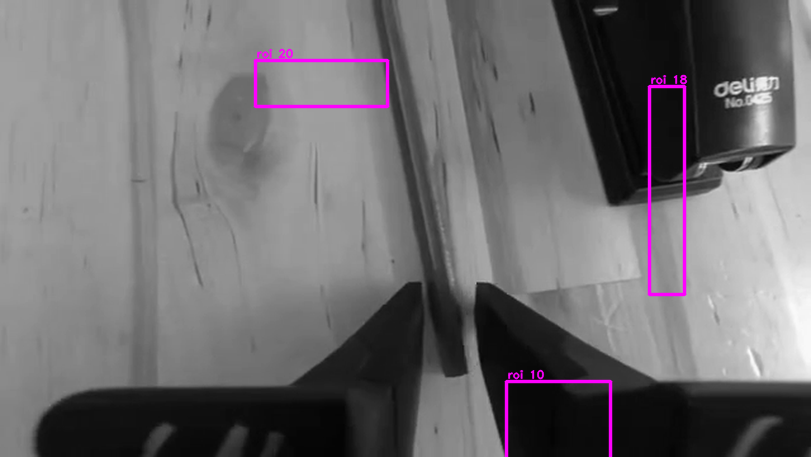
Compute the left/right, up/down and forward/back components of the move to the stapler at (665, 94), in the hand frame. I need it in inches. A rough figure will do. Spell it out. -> two inches to the right, two inches up and zero inches forward
